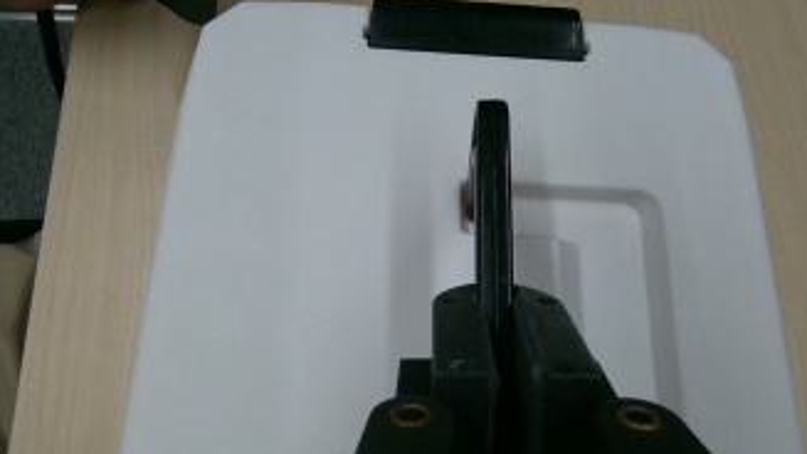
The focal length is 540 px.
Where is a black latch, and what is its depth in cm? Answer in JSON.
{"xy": [475, 25], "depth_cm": 16.4}
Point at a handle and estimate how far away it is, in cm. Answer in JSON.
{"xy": [492, 196], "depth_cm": 10.9}
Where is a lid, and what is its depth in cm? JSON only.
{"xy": [287, 240], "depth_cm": 13.4}
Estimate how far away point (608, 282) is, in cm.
15.1
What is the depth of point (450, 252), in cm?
13.9
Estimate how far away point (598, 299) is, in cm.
14.8
